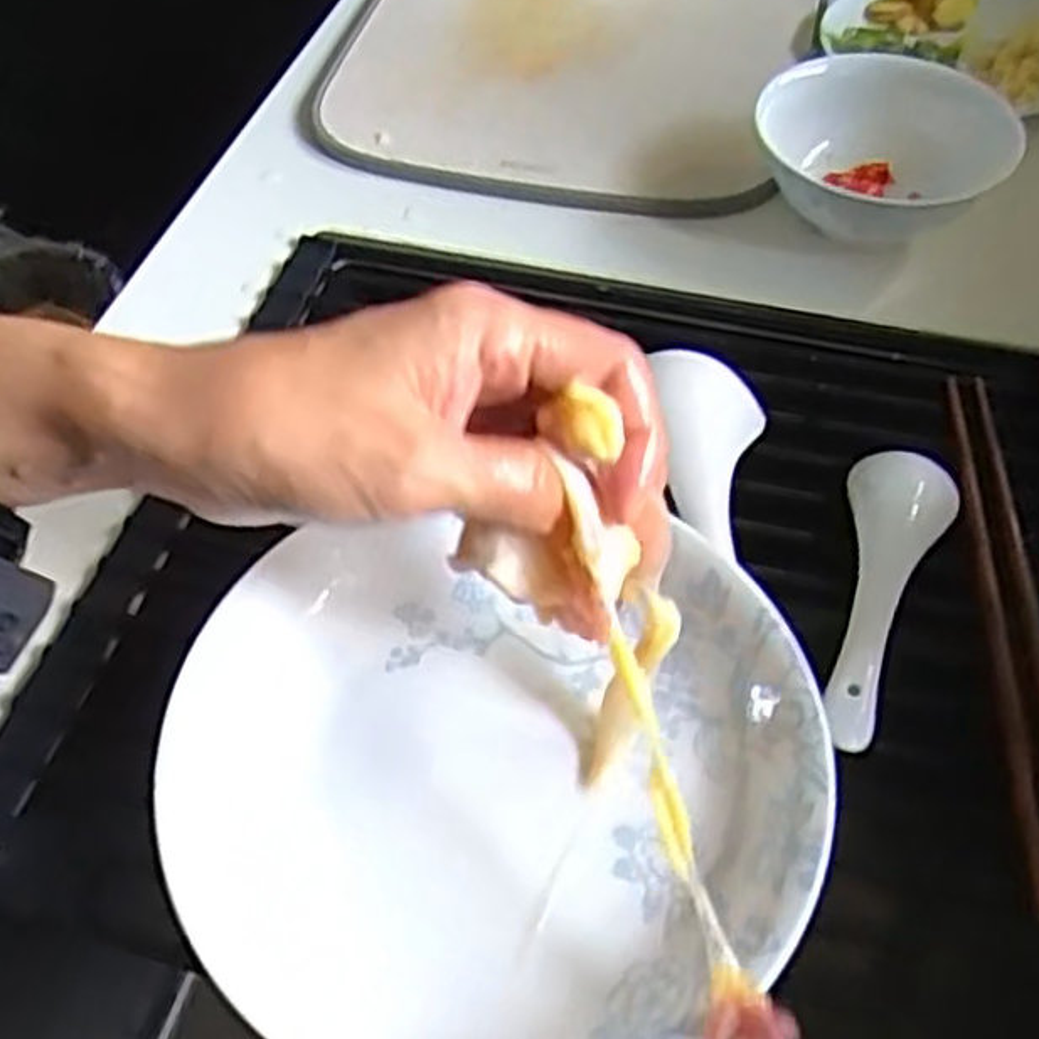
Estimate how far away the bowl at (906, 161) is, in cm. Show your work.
Opposite edges: (755, 132), (1026, 132)
Actual span ~ 13.0 cm
Span in the image = 1026 - 755 = 271 px
Focal length ~ 1120 px
Depth = focal length * actual span / span in the image = 1120 * 13.0 / 271 = 53.7 cm
